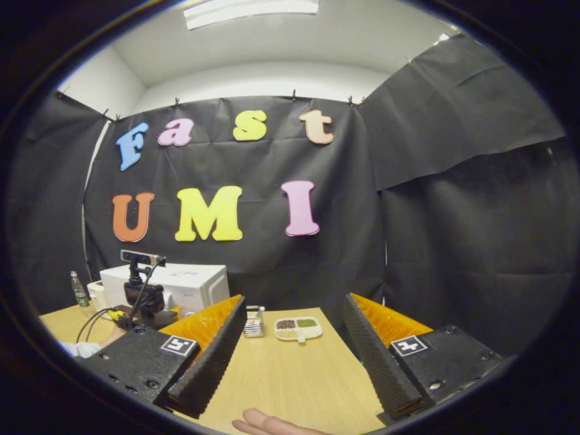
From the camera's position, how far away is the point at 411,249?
736 millimetres

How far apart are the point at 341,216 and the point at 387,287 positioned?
0.497 meters

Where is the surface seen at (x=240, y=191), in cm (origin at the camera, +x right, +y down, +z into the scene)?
(-25.2, -15.4, 96.5)

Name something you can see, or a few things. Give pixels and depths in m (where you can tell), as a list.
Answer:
- microwave oven (185, 284): 0.440 m
- bare table (293, 374)

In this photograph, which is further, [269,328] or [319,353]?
[269,328]

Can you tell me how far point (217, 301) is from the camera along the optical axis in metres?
0.552

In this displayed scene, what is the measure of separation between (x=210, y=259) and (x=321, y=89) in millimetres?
1579

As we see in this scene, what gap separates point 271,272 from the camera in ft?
2.953

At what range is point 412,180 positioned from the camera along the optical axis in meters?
0.734

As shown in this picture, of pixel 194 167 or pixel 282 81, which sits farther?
pixel 282 81

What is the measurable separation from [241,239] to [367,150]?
909mm

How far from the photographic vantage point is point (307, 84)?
1.252m

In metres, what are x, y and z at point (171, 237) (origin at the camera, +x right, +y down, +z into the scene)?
(-0.615, 0.112, 0.874)

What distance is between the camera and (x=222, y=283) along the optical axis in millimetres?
652

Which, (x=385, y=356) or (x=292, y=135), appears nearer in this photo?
(x=385, y=356)

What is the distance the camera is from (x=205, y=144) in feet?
3.219

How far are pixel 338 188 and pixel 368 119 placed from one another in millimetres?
592

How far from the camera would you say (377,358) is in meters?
0.065
